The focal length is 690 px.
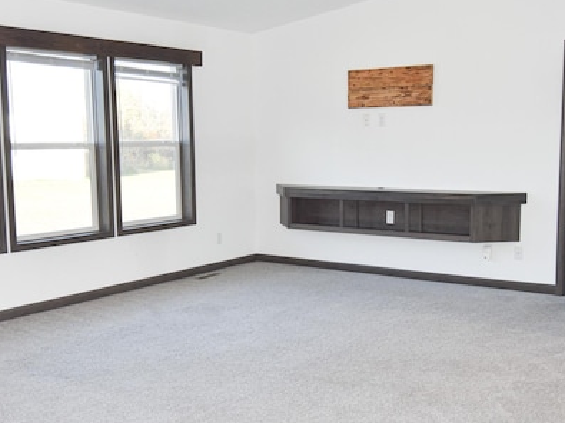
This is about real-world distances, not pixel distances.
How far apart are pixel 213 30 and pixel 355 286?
9.32ft

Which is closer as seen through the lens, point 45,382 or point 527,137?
point 45,382

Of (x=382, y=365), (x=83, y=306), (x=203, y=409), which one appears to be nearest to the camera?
(x=203, y=409)

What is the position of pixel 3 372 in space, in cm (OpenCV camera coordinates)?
(-161, 93, 399)

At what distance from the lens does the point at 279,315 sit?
5.14m

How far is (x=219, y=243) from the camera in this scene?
700 cm

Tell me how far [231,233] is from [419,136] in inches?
86.4

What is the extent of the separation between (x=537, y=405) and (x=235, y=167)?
441 cm

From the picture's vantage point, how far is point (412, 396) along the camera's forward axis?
3.49 metres

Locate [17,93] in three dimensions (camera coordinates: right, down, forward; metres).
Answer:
(-1.97, -0.88, 5.19)

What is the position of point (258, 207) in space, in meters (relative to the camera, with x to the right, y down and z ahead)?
(-0.26, -0.04, 7.43)

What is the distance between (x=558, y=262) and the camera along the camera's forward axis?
5.64 metres

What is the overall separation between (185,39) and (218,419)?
4.15m

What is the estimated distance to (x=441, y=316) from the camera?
505cm

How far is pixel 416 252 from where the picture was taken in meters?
6.39

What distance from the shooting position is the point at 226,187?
705 centimetres

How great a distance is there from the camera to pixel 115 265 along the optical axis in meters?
5.91

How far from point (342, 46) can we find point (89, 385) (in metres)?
4.17

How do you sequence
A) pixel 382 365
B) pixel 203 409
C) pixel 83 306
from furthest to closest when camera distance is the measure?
pixel 83 306
pixel 382 365
pixel 203 409

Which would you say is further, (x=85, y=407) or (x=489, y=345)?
(x=489, y=345)

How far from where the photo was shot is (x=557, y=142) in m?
5.57

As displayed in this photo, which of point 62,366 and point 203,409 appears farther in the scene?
point 62,366

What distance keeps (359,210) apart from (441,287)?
1.12m
